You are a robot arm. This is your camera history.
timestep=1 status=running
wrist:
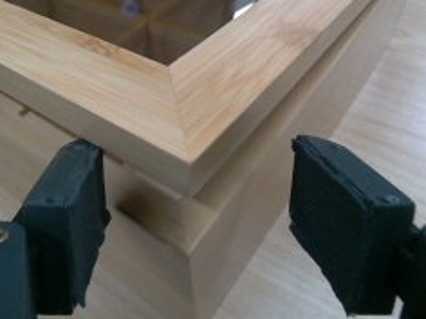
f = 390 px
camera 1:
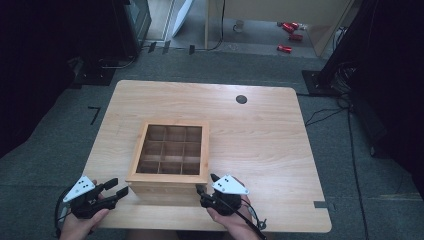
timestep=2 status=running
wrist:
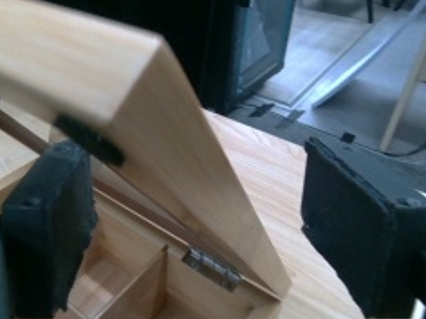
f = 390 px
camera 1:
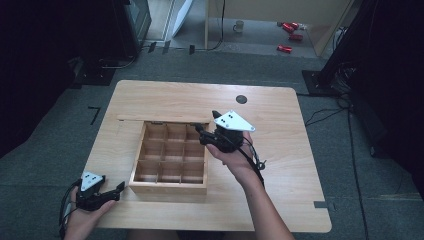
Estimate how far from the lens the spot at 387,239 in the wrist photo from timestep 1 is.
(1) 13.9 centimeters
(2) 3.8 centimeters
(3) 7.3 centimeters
3

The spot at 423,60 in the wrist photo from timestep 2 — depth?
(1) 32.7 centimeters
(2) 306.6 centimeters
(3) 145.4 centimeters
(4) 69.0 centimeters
3

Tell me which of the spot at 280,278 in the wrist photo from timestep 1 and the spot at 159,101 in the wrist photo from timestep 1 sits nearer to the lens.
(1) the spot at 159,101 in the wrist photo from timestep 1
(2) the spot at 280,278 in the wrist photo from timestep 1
1

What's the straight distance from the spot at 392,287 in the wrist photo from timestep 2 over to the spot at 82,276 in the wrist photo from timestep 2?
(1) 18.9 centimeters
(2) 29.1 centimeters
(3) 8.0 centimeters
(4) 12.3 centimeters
2

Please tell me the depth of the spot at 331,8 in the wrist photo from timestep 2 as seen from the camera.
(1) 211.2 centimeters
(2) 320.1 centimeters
2

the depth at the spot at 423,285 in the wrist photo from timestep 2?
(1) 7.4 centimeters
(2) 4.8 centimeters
1

